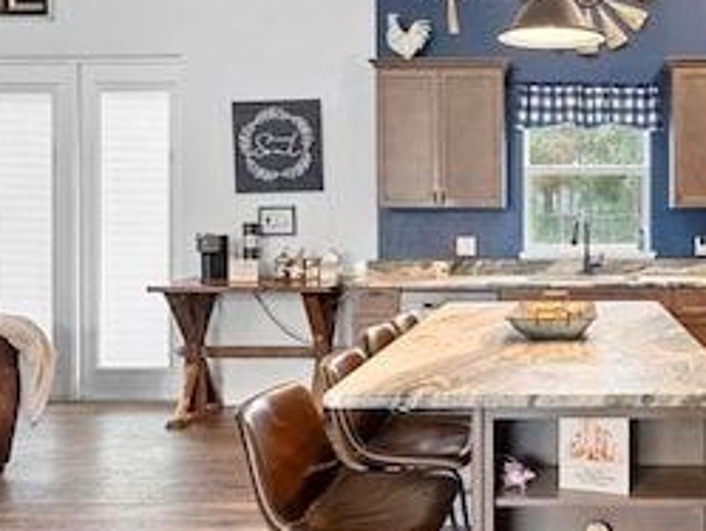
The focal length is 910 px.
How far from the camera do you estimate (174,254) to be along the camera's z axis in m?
6.45

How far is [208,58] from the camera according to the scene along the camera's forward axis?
6296 millimetres

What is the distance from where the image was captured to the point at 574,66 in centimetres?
568

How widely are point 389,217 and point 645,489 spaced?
4.10 metres

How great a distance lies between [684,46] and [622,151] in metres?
0.79

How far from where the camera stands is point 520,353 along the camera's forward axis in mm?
2490

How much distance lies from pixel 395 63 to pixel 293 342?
1.93 meters

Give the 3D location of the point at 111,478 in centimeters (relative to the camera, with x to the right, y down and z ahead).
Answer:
(-108, 100, 479)

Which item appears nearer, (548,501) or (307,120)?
(548,501)

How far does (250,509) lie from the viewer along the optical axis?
4.15 m

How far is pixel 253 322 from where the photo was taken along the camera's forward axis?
20.7 feet

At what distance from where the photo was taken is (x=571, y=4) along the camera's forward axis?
130 inches

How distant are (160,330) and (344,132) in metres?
1.77

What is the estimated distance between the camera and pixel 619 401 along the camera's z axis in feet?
6.13

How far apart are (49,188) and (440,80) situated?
8.93 feet

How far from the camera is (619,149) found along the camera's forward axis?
223 inches

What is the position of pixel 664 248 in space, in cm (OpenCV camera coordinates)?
(199, -10, 560)

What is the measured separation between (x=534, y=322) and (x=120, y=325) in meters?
4.32

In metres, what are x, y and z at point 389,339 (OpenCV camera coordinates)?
(0.14, 0.25, 3.20)

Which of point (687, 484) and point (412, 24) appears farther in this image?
point (412, 24)

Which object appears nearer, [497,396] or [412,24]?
[497,396]
